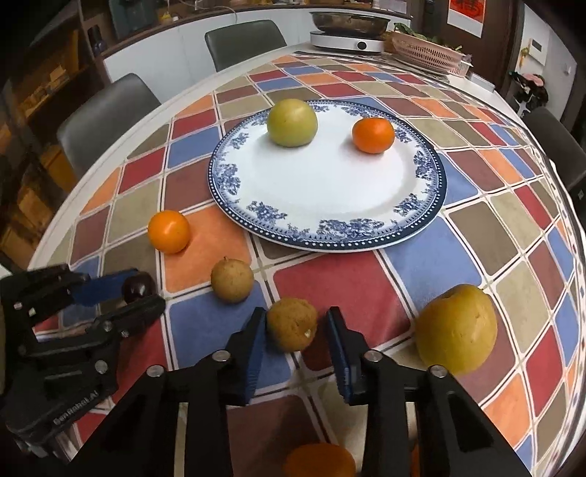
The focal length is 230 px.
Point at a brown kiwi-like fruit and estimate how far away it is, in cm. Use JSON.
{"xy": [292, 327], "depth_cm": 10.4}
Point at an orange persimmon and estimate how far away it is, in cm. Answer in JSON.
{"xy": [169, 230], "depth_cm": 13.8}
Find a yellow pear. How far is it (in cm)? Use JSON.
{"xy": [456, 327], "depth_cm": 8.0}
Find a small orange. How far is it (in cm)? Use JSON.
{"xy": [373, 135], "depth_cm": 17.2}
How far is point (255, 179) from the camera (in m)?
0.18
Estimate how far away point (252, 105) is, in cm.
27.3
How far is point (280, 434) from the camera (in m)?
0.10
